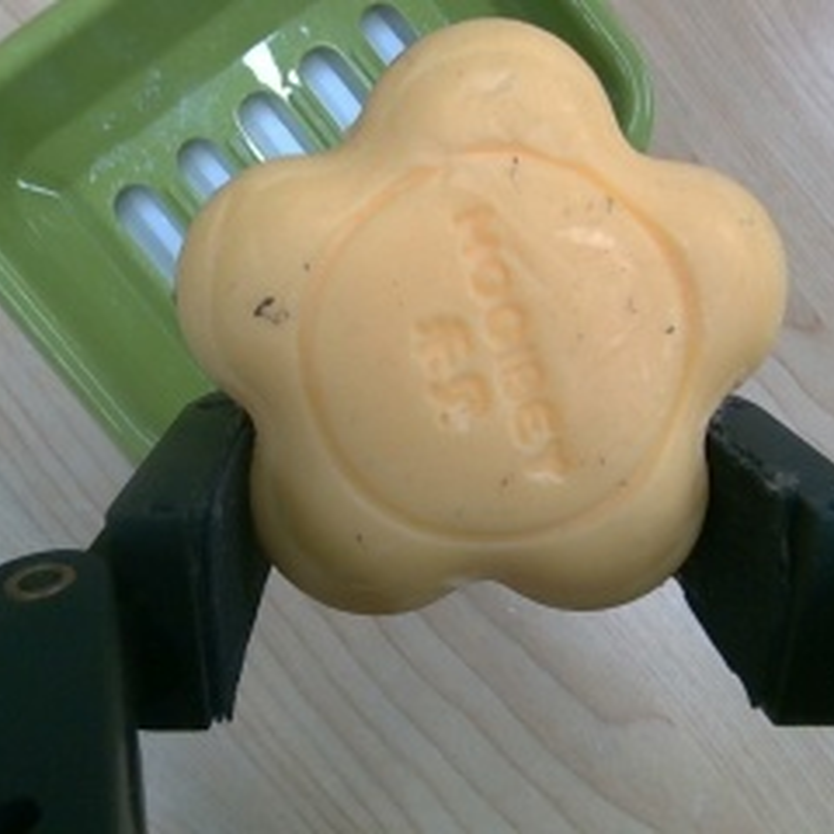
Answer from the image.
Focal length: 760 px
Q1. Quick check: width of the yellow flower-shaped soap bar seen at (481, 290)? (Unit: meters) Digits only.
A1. 0.056

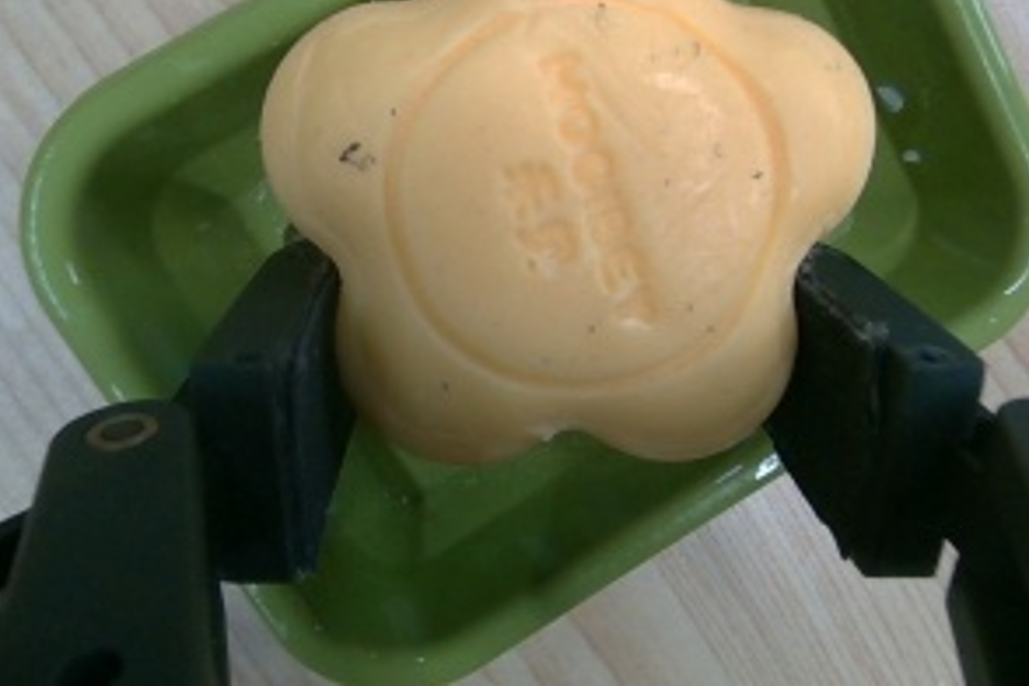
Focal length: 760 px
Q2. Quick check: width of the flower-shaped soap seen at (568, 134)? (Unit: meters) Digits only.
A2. 0.057

